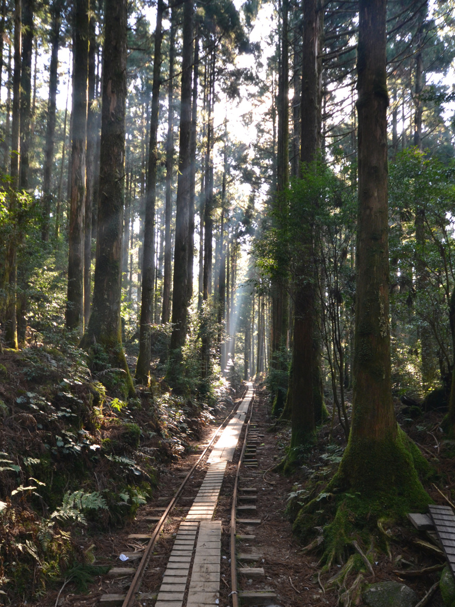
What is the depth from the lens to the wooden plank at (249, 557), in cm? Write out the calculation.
Opposite edges: (236, 556), (261, 557)
True span across the line of sight: about 32.4 cm
Apparent span = sqrt((261 - 236)^2 + (557 - 556)^2) = 25 px
Focal length: about 410 px
Depth = focal length * true span / apparent span = 410 * 32.4 / 25 = 531.4 cm
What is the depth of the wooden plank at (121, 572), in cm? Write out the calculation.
Opposite edges: (107, 572), (135, 572)
True span across the line of sight: about 32.6 cm
Apparent span = 135 - 107 = 28 px
Depth = focal length * true span / apparent span = 410 * 32.6 / 28 = 477.4 cm
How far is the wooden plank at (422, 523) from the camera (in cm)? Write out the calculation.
Opposite edges: (407, 514), (434, 529)
True span across the line of sight: about 35.1 cm
Apparent span = sqrt((434 - 407)^2 + (529 - 514)^2) = 31 px
Depth = focal length * true span / apparent span = 410 * 35.1 / 31 = 464.2 cm
